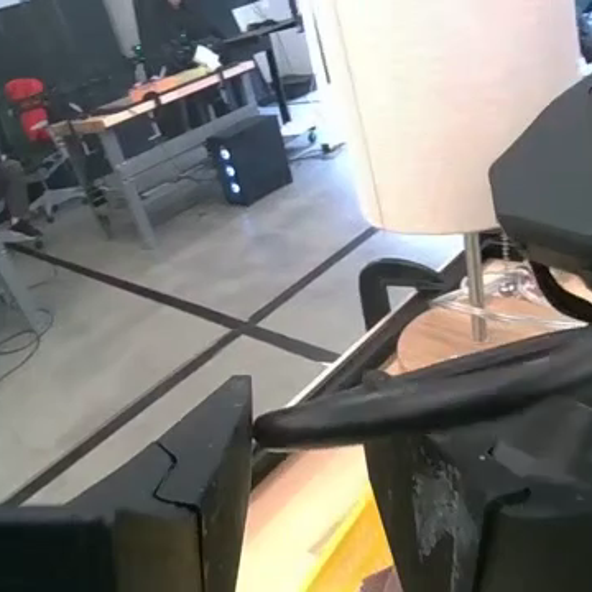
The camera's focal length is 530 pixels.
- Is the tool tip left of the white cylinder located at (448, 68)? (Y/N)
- Y
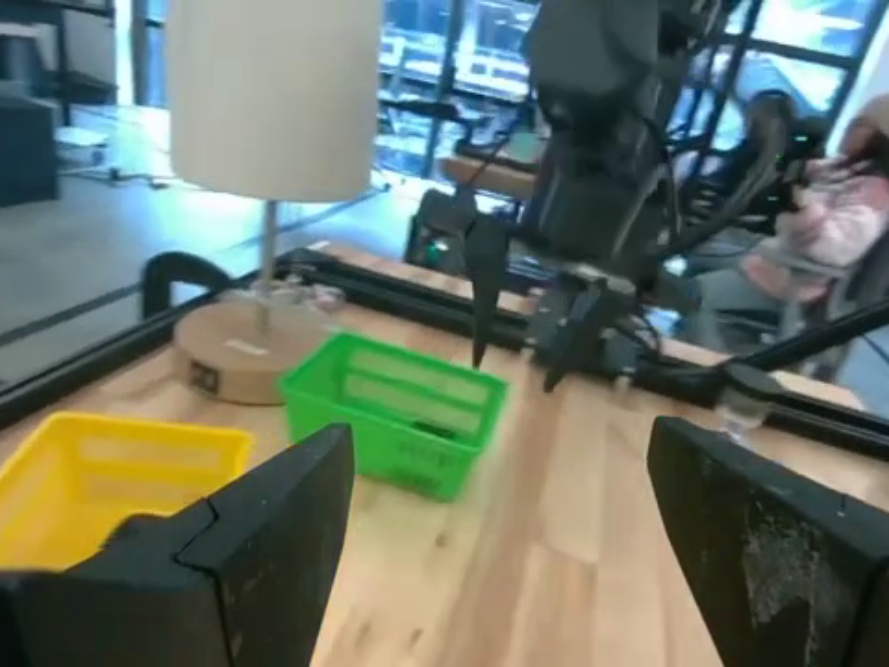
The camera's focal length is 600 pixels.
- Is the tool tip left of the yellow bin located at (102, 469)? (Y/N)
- N
